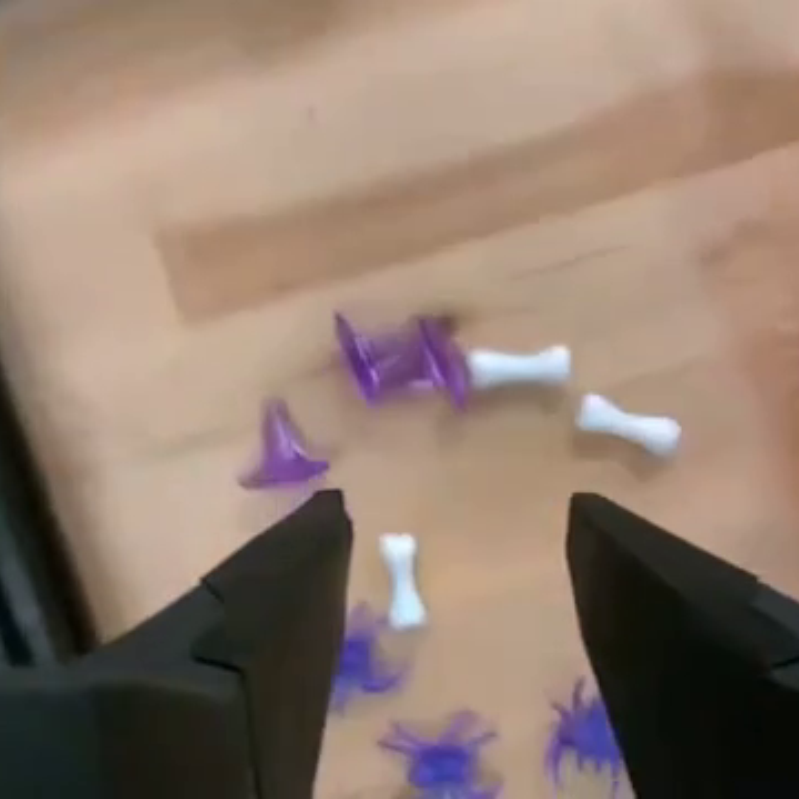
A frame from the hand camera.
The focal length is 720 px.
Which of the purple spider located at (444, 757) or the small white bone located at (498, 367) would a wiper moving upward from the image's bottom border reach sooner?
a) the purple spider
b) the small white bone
a
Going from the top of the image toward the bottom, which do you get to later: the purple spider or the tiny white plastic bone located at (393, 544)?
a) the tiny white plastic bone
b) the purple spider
b
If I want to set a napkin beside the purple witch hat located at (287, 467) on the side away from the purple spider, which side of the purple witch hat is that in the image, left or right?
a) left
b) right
a
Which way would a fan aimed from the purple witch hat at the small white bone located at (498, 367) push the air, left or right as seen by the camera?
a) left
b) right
b
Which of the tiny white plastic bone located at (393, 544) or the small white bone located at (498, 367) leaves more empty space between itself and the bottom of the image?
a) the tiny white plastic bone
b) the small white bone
b
